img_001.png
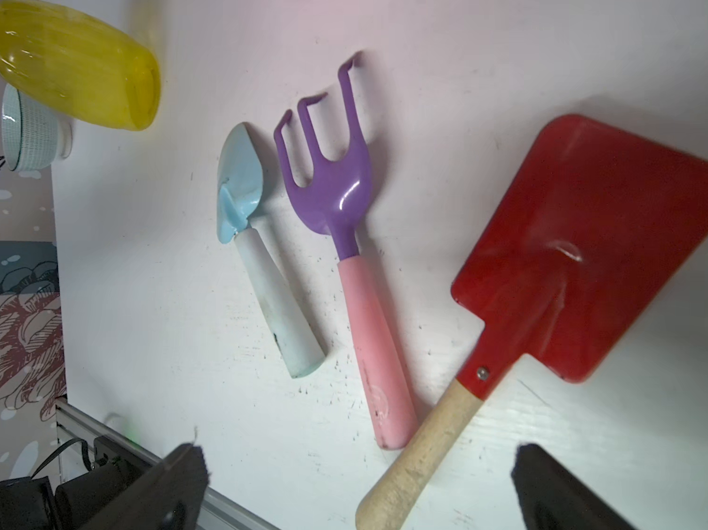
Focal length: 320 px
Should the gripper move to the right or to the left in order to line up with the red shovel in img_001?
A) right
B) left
A)
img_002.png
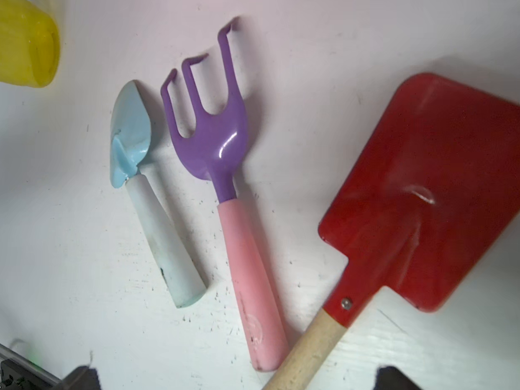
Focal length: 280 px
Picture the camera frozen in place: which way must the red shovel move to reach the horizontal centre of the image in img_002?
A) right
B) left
B)
